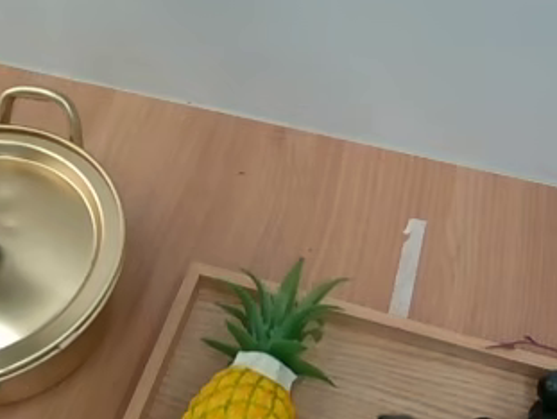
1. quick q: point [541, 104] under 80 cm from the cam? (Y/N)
Y
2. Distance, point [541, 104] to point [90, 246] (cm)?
29.2 cm or so.
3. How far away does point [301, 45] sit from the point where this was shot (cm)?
Approximately 46.6 cm.
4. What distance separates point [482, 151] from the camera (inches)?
Around 19.4 in.
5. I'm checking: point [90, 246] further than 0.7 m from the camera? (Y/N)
N
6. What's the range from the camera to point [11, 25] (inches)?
20.7 in from the camera.
